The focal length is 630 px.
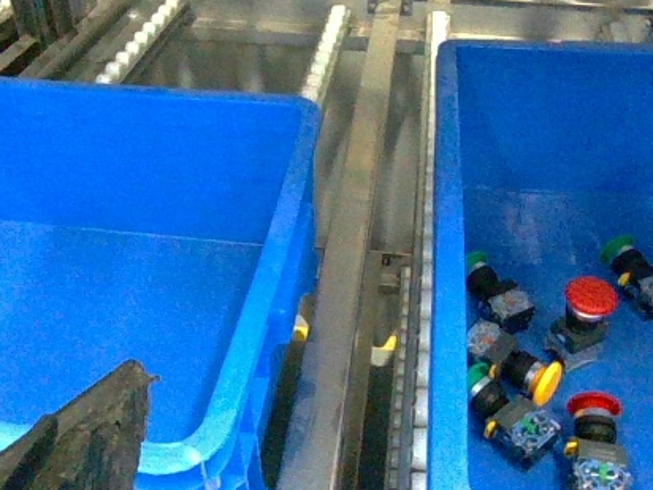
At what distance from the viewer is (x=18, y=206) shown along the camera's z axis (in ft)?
2.139

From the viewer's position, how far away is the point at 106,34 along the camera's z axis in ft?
3.198

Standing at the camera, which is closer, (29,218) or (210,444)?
(210,444)

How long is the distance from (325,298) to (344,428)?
0.397 ft

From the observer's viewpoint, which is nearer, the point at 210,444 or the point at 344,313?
the point at 210,444

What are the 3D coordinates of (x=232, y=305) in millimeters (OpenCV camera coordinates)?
(-86, 55, 578)

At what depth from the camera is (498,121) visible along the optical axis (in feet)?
2.240

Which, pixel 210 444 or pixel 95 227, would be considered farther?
pixel 95 227

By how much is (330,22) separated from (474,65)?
0.382 meters

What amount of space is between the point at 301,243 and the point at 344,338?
0.269 ft

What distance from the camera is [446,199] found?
441mm

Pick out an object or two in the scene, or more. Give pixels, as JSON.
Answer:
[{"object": "double-rimmed box", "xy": [235, 454]}]

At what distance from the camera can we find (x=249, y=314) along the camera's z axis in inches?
13.80

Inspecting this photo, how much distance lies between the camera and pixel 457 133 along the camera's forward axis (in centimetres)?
51.8

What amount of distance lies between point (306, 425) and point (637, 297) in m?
0.335

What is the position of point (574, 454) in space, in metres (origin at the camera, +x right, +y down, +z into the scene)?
(0.175, 0.148, 0.438)

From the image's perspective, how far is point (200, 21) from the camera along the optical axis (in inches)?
40.03

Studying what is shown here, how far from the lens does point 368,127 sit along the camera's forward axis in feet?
2.532
